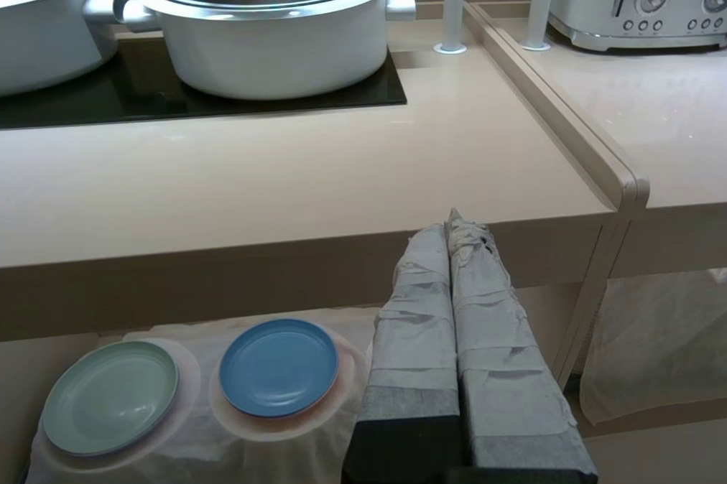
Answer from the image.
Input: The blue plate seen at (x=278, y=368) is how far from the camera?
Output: 773 mm
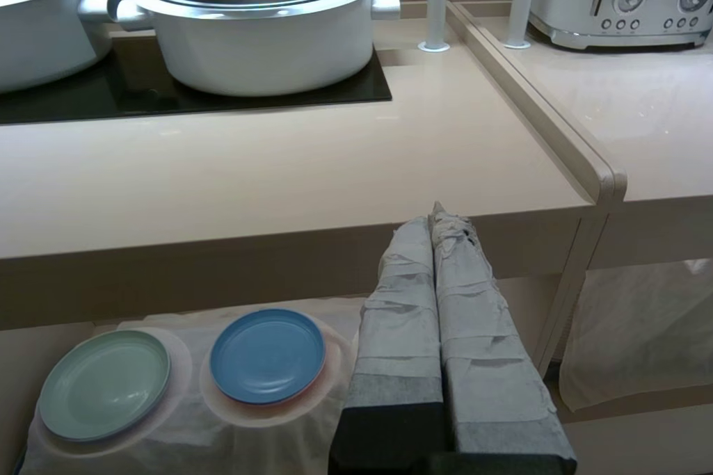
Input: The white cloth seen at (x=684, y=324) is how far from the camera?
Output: 774 mm
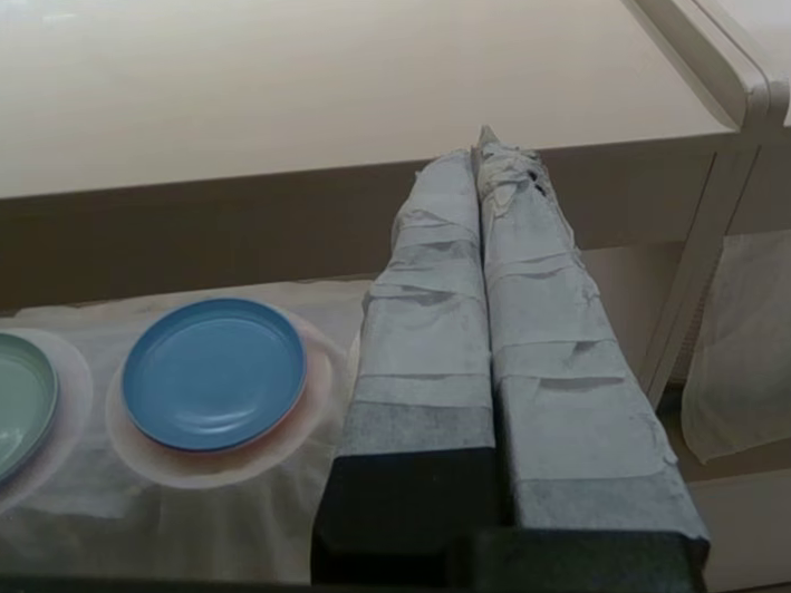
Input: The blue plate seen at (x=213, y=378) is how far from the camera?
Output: 772 mm
